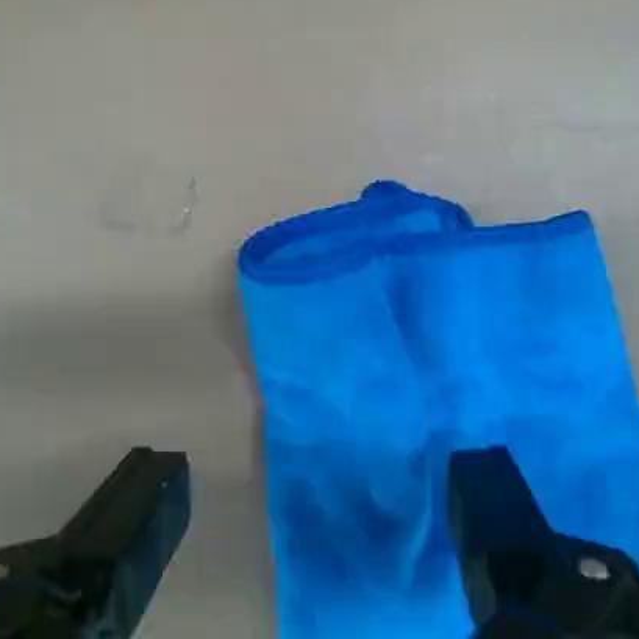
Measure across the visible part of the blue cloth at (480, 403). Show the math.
Actual size ≈ 11.6 cm
Edges: (264, 427), (635, 386)
Apparent size = √((635 - 264)² + (427 - 386)²) = 373 px
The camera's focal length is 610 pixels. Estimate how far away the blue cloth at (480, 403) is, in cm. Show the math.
Distance from the camera = focal length × actual size / apparent size = 610 × 11.6 / 373 = 19.0 cm
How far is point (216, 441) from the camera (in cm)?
20.3
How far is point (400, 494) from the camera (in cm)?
17.7
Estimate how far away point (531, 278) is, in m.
0.18
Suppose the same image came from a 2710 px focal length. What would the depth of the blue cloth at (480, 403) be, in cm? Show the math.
Distance from the camera = focal length × actual size / apparent size = 2710 × 11.6 / 373 = 84.3 cm
